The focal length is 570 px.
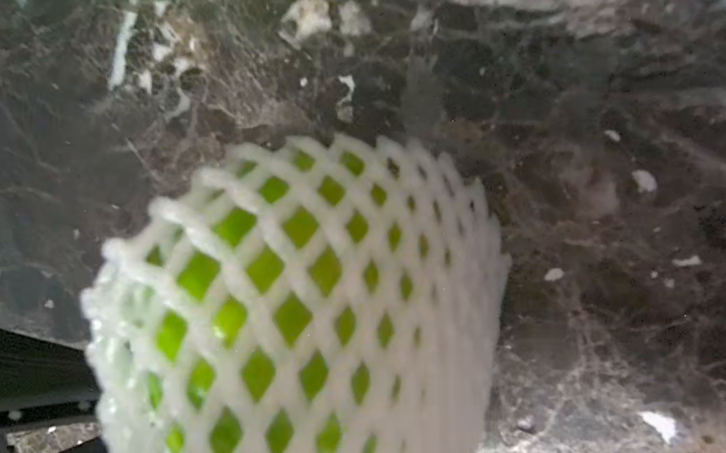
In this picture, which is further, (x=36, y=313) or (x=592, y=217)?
(x=36, y=313)

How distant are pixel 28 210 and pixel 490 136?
0.180 m

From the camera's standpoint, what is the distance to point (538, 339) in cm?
14.9

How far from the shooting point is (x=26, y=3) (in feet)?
0.703

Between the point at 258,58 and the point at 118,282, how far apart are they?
97 mm

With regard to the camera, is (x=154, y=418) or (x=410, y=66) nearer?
(x=154, y=418)

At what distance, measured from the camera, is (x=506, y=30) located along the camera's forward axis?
14.9 centimetres

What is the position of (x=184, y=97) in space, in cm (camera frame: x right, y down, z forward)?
(-6.0, -3.9, 18.8)

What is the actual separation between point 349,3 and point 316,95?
25 mm

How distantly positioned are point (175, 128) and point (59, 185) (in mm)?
59

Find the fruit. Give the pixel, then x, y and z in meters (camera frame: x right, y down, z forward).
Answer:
(264, 334), at (-0.017, 0.017, 0.094)

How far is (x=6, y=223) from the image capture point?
0.225 meters

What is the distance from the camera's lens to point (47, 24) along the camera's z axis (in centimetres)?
21.1

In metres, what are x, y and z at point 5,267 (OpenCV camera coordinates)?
(-0.147, 0.016, 0.227)

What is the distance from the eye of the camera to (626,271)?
0.140 metres

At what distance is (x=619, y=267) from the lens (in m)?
0.141

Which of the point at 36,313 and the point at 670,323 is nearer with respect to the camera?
the point at 670,323

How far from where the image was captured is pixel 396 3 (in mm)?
159
